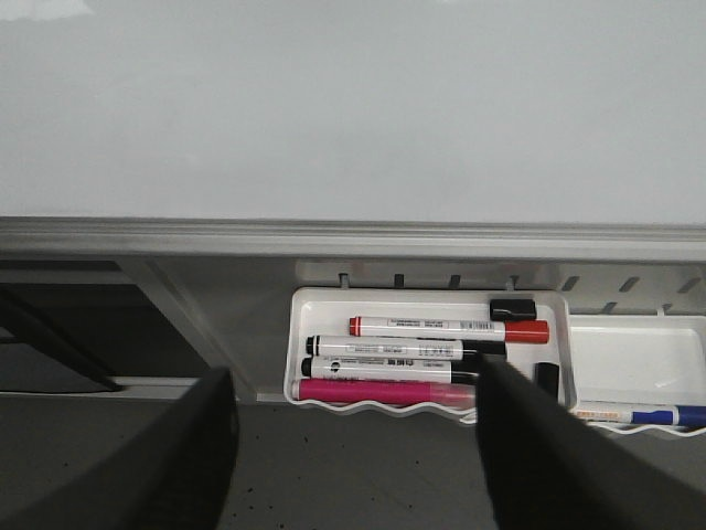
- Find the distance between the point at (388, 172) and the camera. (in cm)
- 24.9 cm
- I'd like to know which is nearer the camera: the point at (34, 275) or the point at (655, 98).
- the point at (655, 98)
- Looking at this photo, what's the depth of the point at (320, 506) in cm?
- 96.2 cm
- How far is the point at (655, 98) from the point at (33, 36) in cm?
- 26.3 cm
